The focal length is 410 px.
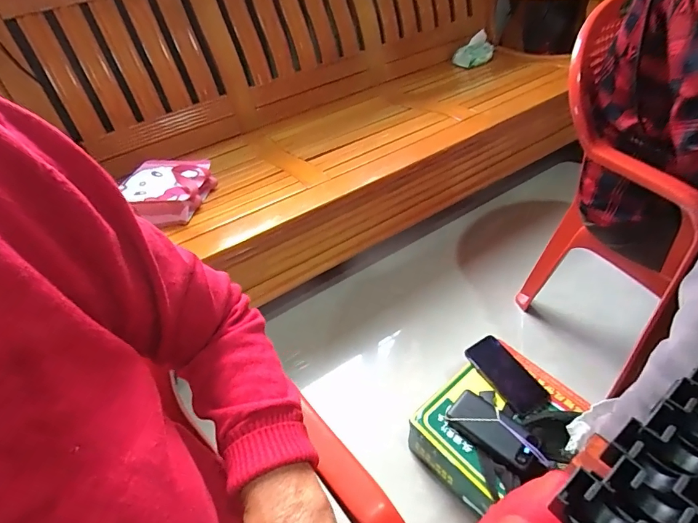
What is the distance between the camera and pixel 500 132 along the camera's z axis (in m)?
1.22

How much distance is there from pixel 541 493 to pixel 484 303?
86.8 cm

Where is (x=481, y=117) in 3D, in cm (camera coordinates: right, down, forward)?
(38.3, -41.9, 119.9)

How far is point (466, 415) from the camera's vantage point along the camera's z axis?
2.494ft

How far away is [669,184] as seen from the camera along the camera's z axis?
0.59m

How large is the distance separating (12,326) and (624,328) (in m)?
1.12

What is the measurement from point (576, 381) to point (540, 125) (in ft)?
2.55

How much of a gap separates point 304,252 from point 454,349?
47.0 centimetres

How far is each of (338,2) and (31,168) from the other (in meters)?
1.59

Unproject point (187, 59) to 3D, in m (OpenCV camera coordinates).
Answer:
(-0.483, -0.605, 1.234)

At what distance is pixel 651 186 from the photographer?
0.61m

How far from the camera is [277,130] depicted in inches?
56.59

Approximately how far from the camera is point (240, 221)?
103.7 cm

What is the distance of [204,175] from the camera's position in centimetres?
108.8

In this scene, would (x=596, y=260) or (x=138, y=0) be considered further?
(x=138, y=0)

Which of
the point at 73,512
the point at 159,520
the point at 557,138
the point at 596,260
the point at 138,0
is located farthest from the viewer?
the point at 557,138

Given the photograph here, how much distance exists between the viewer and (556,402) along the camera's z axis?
0.79 m

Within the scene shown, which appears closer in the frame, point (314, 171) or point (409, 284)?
point (314, 171)

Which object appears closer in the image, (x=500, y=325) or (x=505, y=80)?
(x=500, y=325)

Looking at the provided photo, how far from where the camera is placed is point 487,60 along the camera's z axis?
1.68m

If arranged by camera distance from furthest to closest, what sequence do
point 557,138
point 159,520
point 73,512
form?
1. point 557,138
2. point 159,520
3. point 73,512

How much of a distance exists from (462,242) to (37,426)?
1239 millimetres

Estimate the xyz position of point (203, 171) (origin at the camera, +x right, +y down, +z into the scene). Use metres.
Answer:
(-0.384, -0.238, 1.088)
